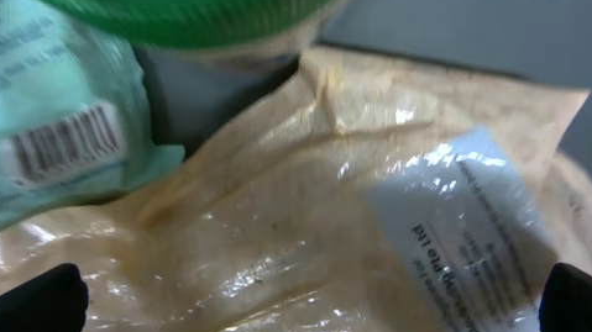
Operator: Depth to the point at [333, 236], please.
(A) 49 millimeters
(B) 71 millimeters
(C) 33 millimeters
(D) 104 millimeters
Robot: D
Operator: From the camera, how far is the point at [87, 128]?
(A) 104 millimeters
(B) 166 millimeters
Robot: A
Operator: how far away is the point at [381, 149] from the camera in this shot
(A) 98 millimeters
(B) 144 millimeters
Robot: A
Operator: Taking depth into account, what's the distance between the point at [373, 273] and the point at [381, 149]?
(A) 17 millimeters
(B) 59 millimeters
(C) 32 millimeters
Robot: C
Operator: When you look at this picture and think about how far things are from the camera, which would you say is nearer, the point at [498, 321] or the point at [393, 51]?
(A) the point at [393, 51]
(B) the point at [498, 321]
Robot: B
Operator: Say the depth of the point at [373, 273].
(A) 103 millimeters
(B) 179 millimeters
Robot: A
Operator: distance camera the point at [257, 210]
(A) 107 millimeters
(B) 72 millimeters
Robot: A
